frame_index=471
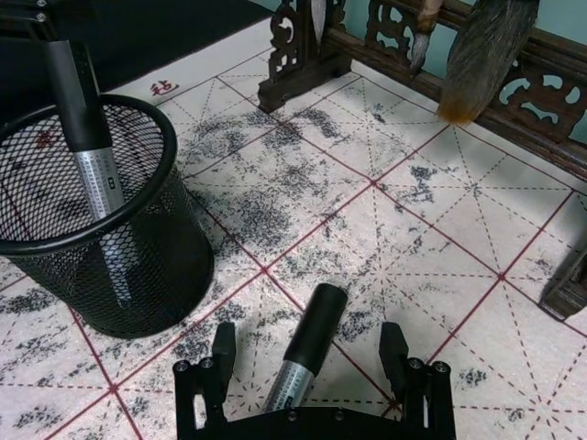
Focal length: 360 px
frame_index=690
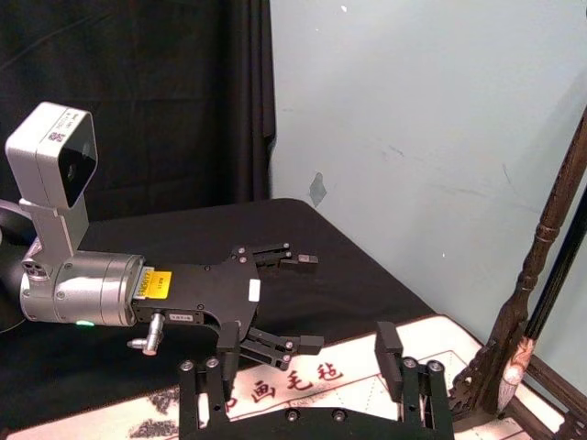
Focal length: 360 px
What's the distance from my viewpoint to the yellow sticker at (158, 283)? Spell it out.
twenty-nine centimetres
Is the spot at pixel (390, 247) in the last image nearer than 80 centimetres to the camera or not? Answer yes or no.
yes
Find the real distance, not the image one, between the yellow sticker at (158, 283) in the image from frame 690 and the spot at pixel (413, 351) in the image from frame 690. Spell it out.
thirty centimetres
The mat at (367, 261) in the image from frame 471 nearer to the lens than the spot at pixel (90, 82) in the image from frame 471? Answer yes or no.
no
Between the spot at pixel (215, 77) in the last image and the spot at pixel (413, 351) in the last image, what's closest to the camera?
the spot at pixel (413, 351) in the last image
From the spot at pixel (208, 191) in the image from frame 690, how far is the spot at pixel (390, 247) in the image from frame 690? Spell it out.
fifty-seven centimetres
